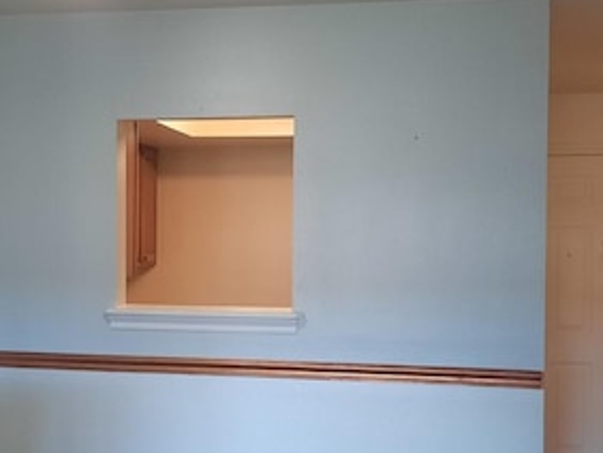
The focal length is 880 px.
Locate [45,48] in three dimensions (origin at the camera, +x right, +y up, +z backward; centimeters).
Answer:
(-102, 71, -347)

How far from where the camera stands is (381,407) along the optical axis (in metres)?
3.30

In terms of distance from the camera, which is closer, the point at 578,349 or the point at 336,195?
the point at 336,195

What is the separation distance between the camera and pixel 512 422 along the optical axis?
3.26m

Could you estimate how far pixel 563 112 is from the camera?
5348mm

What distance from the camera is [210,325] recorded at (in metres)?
3.38

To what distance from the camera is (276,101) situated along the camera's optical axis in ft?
11.1

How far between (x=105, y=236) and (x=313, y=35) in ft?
3.64

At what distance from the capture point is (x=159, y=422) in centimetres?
338

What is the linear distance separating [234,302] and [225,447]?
2.31 m

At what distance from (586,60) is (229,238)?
2362 mm

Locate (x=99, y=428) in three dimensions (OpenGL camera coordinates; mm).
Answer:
(-801, -801, -3403)

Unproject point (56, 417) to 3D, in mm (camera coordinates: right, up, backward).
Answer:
(-981, -767, -3424)

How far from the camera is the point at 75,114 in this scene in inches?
136

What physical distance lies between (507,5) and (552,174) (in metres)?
2.24

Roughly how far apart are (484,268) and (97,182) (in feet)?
4.95

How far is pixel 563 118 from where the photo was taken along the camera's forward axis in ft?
17.6

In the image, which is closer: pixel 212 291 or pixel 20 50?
pixel 20 50

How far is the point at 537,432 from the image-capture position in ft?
10.7

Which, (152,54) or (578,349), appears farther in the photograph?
(578,349)

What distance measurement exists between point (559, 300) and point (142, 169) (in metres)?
2.55
